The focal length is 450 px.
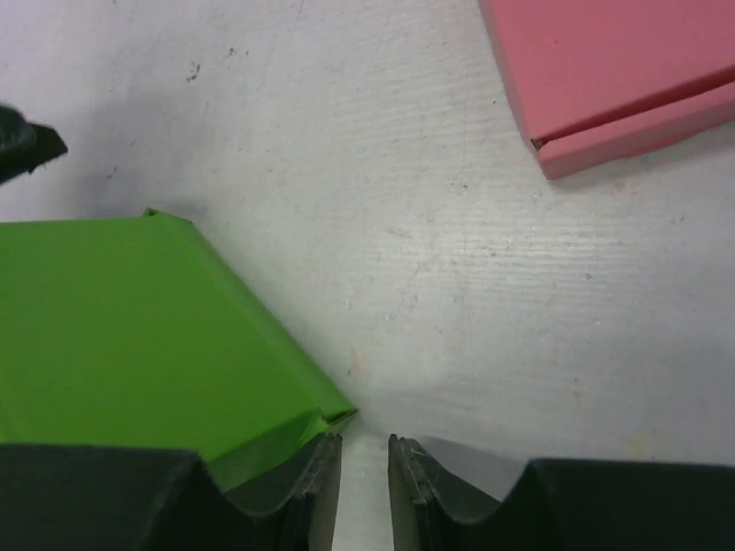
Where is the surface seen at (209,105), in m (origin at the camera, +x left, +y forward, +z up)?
(0.080, 0.231, 0.087)

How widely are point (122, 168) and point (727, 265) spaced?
28.4 cm

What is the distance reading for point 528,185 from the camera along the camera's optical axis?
0.496 ft

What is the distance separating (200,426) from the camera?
13.3 centimetres

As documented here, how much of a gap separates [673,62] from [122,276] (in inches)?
7.22

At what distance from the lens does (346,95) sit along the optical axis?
0.625ft

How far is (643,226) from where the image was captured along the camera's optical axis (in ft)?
0.439

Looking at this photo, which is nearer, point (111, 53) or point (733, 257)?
point (733, 257)

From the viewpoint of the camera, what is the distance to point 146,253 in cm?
18.0

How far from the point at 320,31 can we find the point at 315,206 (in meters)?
0.080

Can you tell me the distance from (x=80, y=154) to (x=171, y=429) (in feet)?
0.761

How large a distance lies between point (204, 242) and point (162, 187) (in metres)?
0.053

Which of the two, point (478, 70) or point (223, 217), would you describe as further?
point (223, 217)

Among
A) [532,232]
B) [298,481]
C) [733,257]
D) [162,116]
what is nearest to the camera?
[298,481]

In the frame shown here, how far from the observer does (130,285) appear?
16.4cm

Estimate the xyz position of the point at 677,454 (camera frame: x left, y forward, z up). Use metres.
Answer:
(-0.087, 0.125, -0.050)

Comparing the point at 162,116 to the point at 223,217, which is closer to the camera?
the point at 223,217

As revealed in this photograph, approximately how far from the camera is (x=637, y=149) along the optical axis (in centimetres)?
13.1

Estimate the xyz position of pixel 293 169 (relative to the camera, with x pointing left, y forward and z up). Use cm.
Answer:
(3.2, 20.0, 4.6)

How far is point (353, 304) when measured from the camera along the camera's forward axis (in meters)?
0.179

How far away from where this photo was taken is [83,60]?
0.963 ft

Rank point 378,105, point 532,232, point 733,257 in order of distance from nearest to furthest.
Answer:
point 733,257 < point 532,232 < point 378,105

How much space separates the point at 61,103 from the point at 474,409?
326 millimetres
